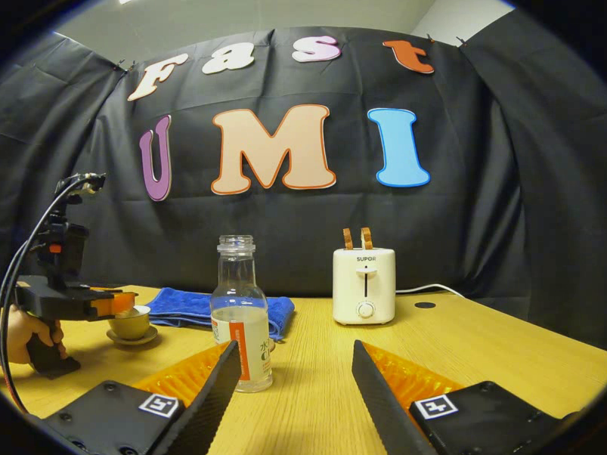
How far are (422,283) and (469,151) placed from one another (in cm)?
51.9

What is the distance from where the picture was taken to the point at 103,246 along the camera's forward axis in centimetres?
75.3

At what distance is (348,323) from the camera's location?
45.5cm

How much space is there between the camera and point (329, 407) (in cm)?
18.4

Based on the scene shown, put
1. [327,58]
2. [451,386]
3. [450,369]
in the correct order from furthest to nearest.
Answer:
[327,58] > [450,369] > [451,386]

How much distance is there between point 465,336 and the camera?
12.31 inches

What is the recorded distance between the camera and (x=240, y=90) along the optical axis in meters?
0.730

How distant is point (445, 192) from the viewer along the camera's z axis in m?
0.634

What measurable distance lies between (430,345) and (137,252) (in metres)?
0.941

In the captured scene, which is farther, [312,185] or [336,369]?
[312,185]

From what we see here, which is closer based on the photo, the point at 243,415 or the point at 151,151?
the point at 243,415

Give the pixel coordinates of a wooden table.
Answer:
(498, 340)

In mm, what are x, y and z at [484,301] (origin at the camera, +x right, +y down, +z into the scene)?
(588, 262, 580)

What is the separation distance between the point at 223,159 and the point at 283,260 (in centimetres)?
39.9

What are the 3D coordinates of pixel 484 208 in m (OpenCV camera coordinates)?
(0.567, -0.078, 0.601)

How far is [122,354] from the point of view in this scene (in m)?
0.246

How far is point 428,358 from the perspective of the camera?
268 mm
